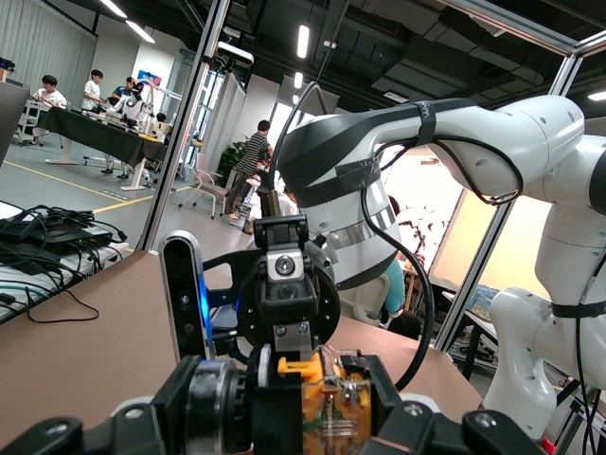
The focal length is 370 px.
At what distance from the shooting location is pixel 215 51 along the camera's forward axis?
127.1 cm

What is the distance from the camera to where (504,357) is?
755mm

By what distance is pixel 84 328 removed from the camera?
0.80m

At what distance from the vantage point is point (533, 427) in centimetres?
68.8

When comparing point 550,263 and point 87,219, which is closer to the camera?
point 550,263

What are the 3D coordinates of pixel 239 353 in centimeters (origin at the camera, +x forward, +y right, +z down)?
(27.6, -5.0, 9.2)

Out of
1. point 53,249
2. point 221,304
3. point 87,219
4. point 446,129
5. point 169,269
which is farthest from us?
point 87,219

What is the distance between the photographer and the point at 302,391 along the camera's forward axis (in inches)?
4.82

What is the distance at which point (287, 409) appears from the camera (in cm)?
12.0

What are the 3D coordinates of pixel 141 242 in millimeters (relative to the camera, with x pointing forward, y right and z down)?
(1388, -624, 40)

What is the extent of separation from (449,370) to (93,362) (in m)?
1.15

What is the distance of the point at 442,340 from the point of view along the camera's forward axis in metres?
1.53

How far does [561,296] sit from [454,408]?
1.952ft

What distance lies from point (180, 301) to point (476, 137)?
41.3 centimetres

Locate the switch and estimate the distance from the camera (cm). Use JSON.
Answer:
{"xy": [326, 403], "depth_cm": 12.3}

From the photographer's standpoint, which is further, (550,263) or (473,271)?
(473,271)

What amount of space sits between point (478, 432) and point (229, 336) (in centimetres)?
20.7

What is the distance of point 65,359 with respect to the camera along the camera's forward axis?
68.9 centimetres
